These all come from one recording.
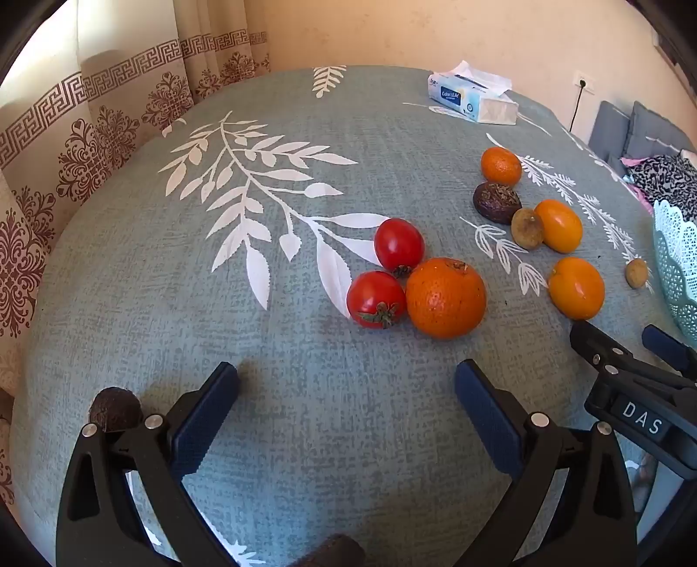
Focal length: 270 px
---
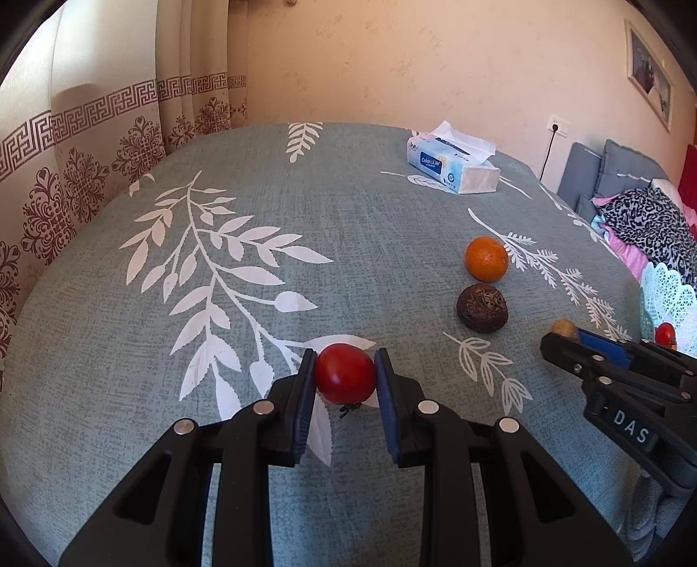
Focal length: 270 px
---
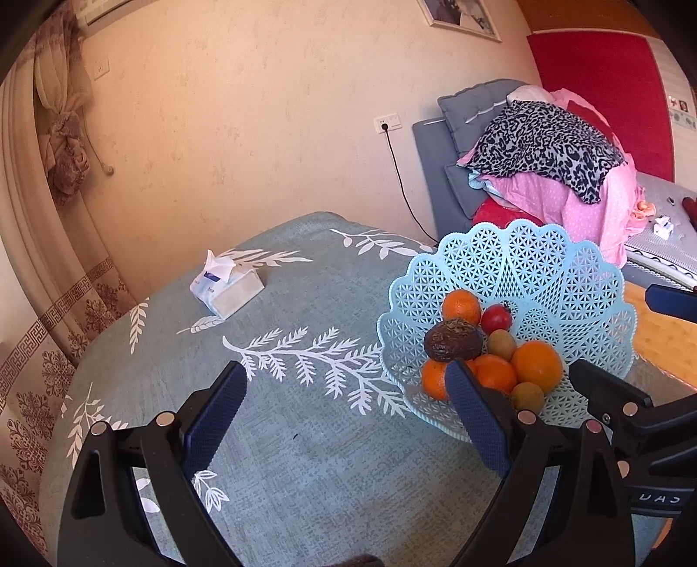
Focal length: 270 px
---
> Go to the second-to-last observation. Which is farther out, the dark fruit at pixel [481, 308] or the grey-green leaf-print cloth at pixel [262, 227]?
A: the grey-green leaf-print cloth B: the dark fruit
A
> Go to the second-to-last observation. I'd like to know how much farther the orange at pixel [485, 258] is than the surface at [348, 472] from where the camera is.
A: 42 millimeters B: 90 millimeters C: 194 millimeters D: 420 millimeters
B
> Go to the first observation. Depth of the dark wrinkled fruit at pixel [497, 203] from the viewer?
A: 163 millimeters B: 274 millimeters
A
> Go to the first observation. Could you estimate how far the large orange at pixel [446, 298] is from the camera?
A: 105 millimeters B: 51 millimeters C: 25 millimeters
A
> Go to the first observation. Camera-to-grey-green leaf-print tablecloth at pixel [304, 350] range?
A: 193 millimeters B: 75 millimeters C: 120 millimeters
C
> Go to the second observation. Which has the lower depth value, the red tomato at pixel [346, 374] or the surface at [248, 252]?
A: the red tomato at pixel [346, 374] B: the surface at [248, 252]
A
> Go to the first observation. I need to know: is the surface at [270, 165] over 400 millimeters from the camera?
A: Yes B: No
B
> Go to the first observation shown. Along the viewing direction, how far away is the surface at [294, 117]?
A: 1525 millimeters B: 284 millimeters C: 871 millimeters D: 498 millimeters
B
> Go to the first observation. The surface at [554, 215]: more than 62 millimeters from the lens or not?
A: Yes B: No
A
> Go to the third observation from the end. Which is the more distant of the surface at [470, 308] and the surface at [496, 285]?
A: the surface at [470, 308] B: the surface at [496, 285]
B
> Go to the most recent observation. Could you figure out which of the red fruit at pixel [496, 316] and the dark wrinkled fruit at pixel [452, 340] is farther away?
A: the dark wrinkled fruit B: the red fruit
B
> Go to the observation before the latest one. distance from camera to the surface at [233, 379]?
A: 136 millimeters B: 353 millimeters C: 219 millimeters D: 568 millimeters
A
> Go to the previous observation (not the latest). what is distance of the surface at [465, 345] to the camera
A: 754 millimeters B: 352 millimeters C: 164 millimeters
C
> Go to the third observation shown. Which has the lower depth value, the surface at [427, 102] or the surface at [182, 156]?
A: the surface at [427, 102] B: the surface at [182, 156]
B
